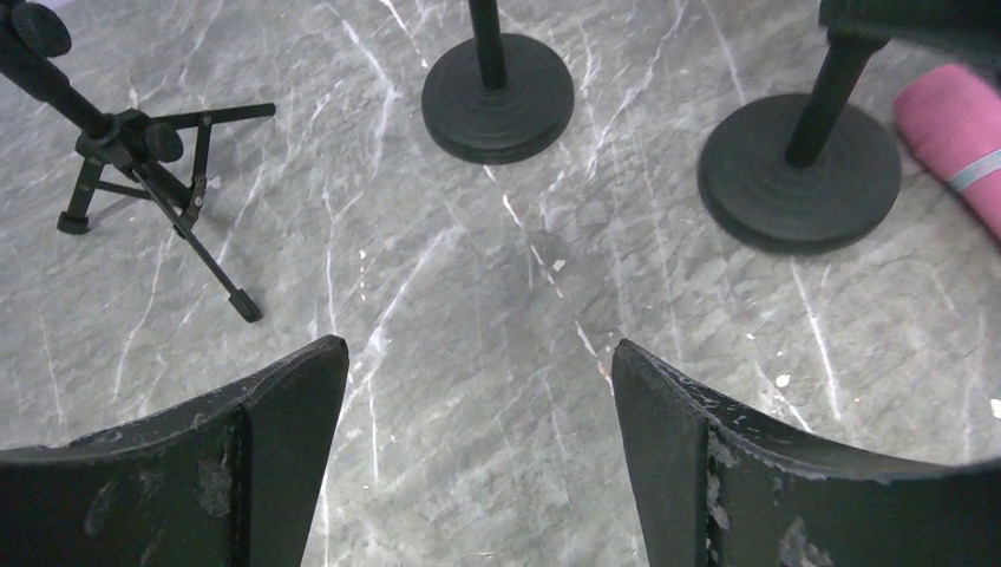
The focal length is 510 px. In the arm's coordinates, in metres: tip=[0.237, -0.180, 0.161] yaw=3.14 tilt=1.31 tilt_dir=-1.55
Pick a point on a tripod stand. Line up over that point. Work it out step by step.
Tripod stand: pixel (126, 141)
Going straight down, the gripper lands at: (509, 427)
Error right in the image ≈ -0.208 m
Error up in the image ≈ 0.142 m
Image right, in the arm's axes = (cos(yaw), sin(yaw)) = (cos(3.14), sin(3.14)) = (-1.000, 0.002)
Image up, in the arm's axes = (-sin(yaw), cos(yaw)) = (-0.002, -1.000)
Move = error right × image right + error up × image up = -0.208 × (-1.000, 0.002) + 0.142 × (-0.002, -1.000) = (0.208, -0.142) m
New position = tip + move = (0.237, -0.180) + (0.208, -0.142) = (0.445, -0.322) m
Distance to move = √(0.208² + (-0.142)²) = 0.252 m
Lined up before moving (within 0.02 m)? 0.252 ≥ 0.02, so no
